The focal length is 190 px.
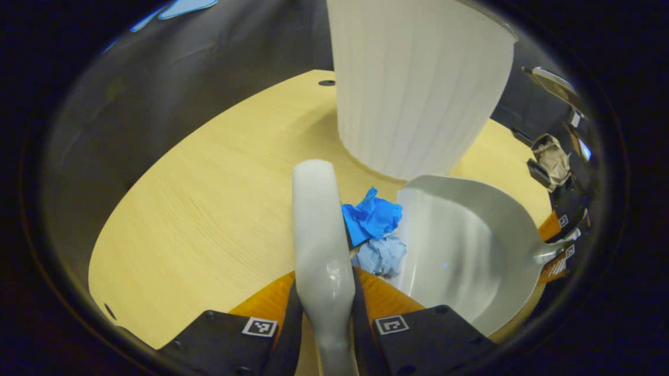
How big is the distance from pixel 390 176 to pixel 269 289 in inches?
7.38

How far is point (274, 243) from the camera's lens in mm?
162

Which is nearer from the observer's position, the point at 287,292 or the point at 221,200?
the point at 287,292

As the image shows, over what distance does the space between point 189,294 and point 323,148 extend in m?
0.264

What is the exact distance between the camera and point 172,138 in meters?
0.234

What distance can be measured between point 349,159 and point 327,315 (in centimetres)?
20.0

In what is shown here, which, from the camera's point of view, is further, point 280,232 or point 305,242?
point 280,232

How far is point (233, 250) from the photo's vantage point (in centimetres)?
15.3

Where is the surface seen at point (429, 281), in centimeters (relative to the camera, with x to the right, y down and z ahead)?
(9.6, 10.6, 14.5)

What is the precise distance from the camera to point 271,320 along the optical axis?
2.59 inches

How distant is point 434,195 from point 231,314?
23.2 cm

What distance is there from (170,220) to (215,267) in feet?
0.325

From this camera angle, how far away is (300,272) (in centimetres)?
10.5

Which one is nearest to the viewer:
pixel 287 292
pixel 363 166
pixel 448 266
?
pixel 287 292

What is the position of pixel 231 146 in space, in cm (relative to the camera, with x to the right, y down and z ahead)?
(-15.5, -7.2, 24.2)

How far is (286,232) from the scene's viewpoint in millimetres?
170

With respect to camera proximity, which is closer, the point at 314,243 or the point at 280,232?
the point at 314,243

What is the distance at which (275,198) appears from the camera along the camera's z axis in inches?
7.57

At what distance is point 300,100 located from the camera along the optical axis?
0.334 m

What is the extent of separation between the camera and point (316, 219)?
4.82 inches

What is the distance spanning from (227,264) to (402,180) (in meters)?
0.224

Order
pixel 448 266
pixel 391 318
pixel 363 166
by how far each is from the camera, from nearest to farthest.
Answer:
pixel 391 318 → pixel 448 266 → pixel 363 166

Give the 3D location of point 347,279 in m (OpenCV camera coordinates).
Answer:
(0.009, 0.064, 0.102)
